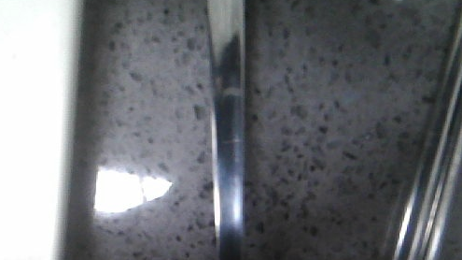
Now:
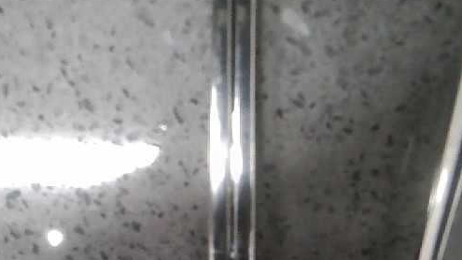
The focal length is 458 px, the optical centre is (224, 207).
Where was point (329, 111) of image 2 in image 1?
out of view
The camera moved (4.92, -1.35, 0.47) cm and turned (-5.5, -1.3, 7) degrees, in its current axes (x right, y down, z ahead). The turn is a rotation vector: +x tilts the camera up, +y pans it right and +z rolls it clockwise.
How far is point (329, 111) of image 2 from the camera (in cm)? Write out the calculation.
In image 1: out of view, so can't triangulate
Depth ≈ 10.9 cm
